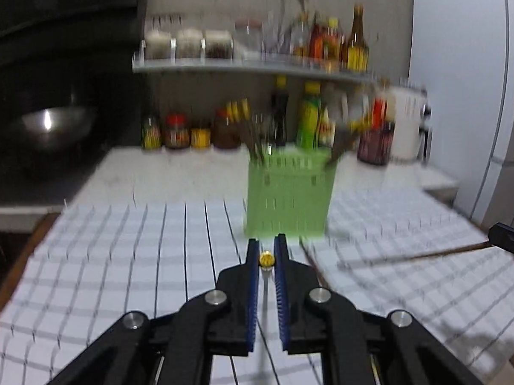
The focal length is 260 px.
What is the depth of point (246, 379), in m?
0.202
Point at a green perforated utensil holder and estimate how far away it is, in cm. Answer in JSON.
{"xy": [291, 189], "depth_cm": 39.9}
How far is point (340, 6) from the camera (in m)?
0.805
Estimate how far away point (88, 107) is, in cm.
70.8
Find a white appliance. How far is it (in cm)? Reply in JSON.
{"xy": [409, 100], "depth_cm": 80.1}
